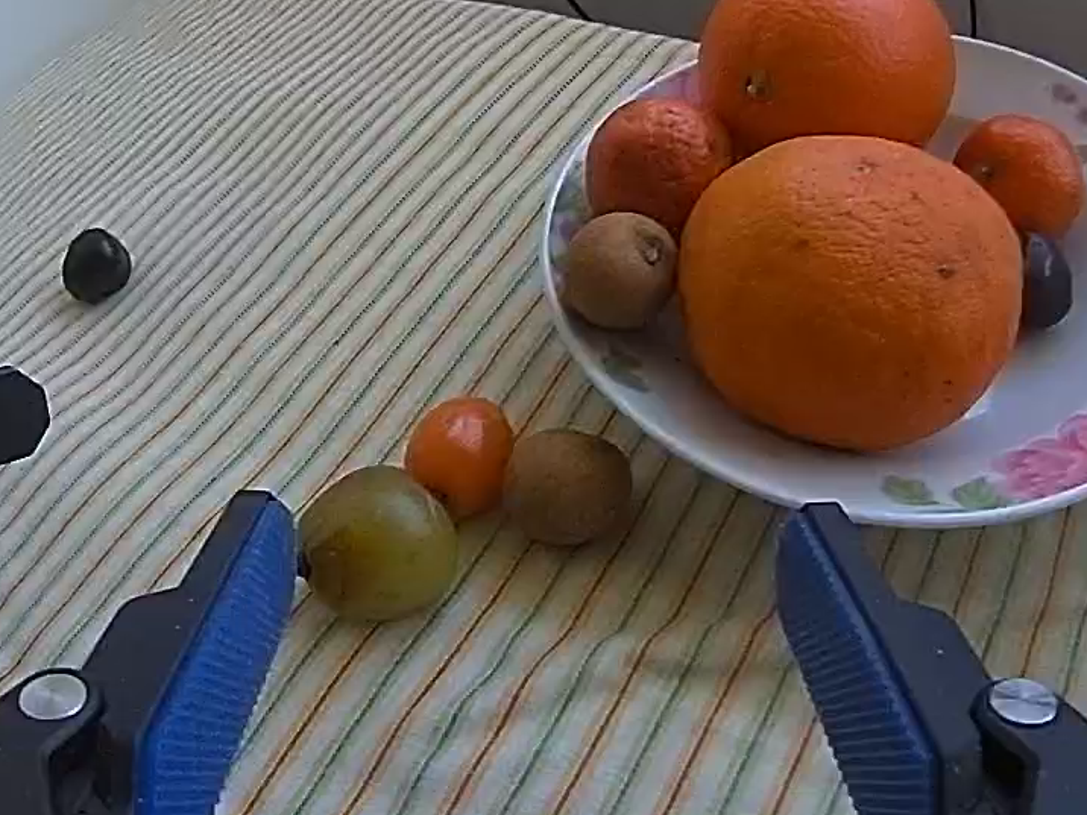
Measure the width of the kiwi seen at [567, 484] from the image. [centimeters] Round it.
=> About 3 centimetres
